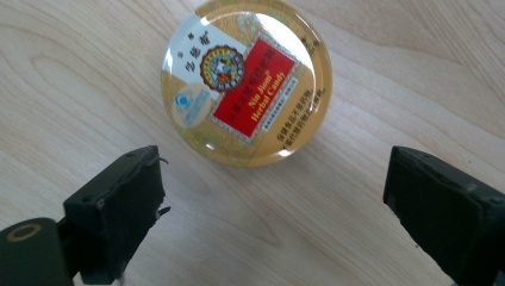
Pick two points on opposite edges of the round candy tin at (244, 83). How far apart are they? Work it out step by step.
Physical span ≈ 6.7 cm
Opposite edges: (162, 83), (331, 83)
Span in the image = 331 − 162 = 169 px
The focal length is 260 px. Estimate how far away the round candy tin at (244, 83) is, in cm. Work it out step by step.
Depth = focal length × physical span ÷ span in the image = 260 × 6.7 ÷ 169 = 10.3 cm
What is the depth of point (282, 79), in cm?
10.3
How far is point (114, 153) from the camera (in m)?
0.127
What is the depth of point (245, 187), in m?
0.135
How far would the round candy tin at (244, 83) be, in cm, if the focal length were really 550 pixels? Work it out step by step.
Depth = focal length × physical span ÷ span in the image = 550 × 6.7 ÷ 169 = 21.8 cm
